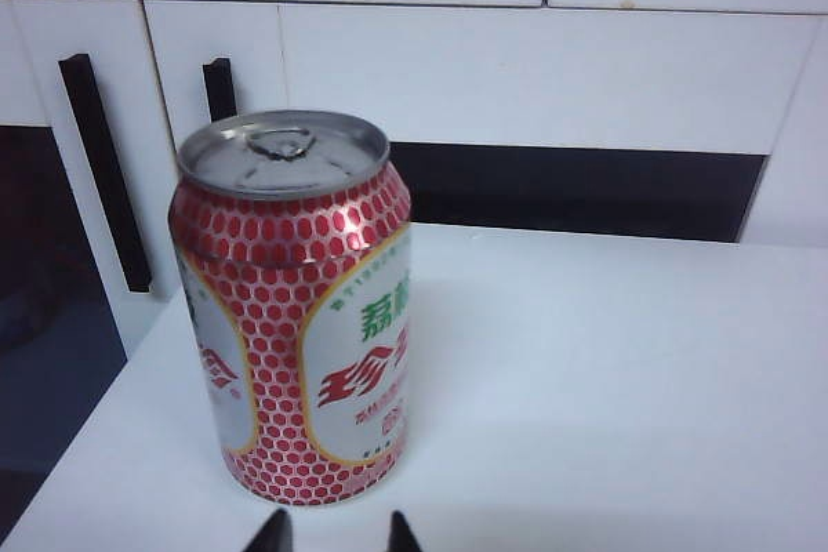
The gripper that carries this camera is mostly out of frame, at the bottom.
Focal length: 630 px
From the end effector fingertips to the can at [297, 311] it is 2.7 inches.
